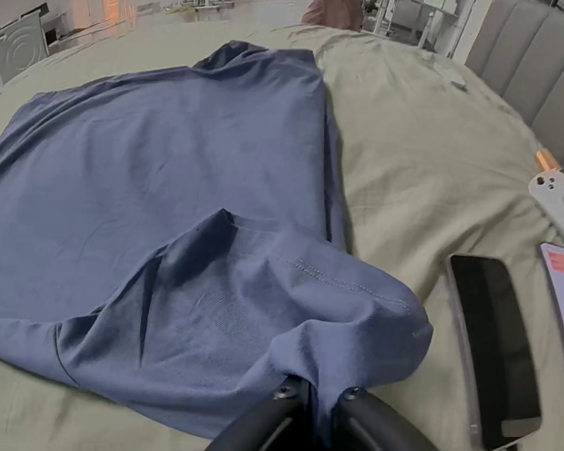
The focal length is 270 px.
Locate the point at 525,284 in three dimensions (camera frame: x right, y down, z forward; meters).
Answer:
(0.241, 0.051, 0.189)

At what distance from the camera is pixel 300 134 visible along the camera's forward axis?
0.908ft

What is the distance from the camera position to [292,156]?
255mm

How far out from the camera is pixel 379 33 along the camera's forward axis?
10.011 feet

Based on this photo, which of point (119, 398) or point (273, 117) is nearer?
point (119, 398)

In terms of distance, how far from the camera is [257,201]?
0.222 m

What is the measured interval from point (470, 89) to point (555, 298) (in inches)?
23.01

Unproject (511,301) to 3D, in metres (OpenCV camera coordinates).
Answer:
(0.198, 0.061, 0.169)

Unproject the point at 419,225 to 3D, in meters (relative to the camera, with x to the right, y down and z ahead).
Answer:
(0.122, -0.002, 0.221)

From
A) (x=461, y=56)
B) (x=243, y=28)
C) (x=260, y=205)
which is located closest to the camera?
(x=260, y=205)

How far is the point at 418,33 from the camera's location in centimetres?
357.4

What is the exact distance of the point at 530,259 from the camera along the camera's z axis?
0.684ft

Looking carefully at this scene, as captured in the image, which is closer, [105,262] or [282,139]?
[105,262]

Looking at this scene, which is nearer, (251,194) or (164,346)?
(164,346)

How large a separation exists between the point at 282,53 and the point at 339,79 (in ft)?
0.350

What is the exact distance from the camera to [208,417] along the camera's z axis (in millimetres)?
115

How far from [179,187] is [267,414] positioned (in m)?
0.209

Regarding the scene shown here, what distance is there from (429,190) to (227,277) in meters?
0.219

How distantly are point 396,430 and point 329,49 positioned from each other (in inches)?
27.49

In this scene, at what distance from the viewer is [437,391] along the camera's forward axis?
0.434ft

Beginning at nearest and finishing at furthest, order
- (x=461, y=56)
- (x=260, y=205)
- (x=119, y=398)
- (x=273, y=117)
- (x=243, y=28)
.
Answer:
1. (x=119, y=398)
2. (x=260, y=205)
3. (x=273, y=117)
4. (x=243, y=28)
5. (x=461, y=56)

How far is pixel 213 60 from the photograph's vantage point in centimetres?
38.7

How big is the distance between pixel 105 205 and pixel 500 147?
1.837 feet
